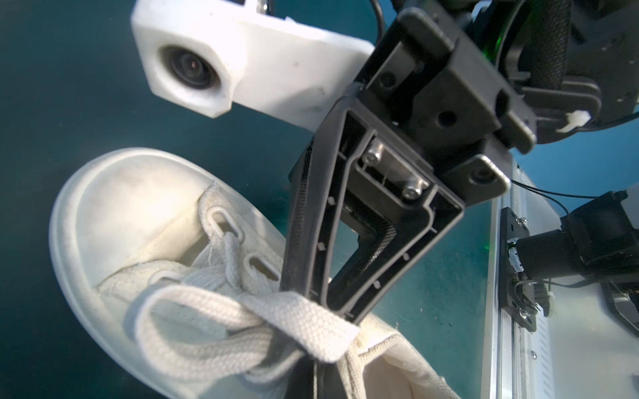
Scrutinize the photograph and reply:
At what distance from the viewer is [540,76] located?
0.107 metres

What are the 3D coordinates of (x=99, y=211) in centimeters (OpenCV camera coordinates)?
(-9.4, -0.2, 9.6)

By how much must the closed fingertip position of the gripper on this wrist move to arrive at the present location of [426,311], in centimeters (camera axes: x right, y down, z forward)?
(11.7, 4.4, 14.2)

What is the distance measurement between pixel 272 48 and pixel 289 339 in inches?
3.93

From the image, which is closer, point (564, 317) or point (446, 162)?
point (446, 162)

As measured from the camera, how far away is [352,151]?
0.084m

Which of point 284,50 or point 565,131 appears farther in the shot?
point 565,131

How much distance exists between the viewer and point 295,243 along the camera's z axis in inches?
3.44

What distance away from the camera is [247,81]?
94mm

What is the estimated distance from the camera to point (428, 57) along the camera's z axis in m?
0.071

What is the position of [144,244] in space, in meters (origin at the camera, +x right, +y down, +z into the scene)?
(-0.079, 0.013, 0.103)

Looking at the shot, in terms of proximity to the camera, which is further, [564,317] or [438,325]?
[564,317]

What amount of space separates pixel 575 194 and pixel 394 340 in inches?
27.45

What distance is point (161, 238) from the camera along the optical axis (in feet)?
0.353

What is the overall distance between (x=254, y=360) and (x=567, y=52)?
6.92 inches

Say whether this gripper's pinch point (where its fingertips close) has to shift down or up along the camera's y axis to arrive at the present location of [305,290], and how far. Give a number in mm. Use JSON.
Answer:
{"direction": "up", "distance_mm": 27}

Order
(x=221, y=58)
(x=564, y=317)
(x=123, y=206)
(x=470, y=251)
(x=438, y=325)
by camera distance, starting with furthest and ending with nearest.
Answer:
(x=564, y=317) → (x=470, y=251) → (x=438, y=325) → (x=123, y=206) → (x=221, y=58)

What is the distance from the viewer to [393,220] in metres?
0.095

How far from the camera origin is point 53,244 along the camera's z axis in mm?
92

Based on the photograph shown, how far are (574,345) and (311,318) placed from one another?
55.1 cm

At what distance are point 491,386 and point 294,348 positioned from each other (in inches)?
11.67

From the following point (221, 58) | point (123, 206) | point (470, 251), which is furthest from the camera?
point (470, 251)

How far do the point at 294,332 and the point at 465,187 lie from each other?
0.080 meters

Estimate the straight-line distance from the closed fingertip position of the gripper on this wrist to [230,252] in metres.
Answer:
0.058

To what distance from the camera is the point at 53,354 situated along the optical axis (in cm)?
10.7

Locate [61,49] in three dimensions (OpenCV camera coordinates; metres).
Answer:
(-0.173, -0.106, 0.152)

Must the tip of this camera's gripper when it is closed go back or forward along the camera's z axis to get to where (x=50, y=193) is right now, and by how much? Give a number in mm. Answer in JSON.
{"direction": "forward", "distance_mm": 32}
